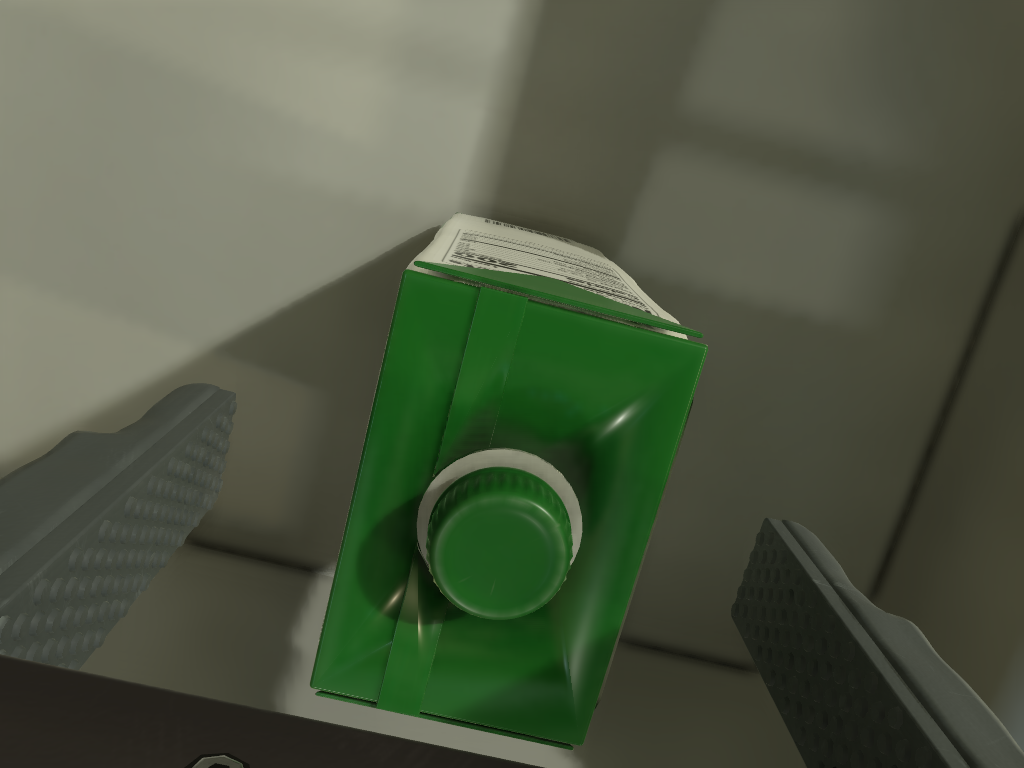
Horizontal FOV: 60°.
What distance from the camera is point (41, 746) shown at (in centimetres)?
6.1

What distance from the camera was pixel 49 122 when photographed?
33.5 centimetres

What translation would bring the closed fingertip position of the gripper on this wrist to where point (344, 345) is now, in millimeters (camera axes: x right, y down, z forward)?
(-64, -41, 174)

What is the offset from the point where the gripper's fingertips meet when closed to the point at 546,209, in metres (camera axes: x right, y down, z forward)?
(0.017, -0.094, 0.162)

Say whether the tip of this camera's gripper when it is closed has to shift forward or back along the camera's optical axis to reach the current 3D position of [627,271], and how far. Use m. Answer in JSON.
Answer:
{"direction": "forward", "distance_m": 0.168}

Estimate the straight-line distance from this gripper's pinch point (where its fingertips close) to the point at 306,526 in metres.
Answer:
0.213

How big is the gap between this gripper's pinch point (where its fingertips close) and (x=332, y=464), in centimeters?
20.0

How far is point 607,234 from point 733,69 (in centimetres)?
7.7

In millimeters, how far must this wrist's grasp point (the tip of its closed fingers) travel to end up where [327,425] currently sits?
196

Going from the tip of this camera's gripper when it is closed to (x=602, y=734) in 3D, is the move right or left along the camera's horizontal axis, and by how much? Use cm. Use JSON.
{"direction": "right", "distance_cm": 3.7}

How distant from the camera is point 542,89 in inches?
13.17

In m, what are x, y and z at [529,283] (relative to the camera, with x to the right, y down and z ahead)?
(0.003, -0.019, 0.169)

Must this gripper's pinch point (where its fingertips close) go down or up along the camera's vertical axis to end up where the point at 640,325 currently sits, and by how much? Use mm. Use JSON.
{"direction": "up", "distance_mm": 37}

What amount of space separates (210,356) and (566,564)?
243mm

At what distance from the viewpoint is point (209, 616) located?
33.0cm

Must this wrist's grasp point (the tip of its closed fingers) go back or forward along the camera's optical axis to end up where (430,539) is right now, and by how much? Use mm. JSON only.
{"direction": "back", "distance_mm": 26}

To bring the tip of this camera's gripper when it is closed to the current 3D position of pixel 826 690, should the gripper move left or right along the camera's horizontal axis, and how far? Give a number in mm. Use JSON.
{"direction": "right", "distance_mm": 54}

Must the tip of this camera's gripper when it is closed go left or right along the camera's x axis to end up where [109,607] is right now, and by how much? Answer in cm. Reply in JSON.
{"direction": "left", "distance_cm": 5.4}

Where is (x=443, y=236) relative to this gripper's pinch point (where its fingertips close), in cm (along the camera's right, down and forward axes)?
(-1.4, -6.5, 4.9)

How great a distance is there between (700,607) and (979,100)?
234 millimetres
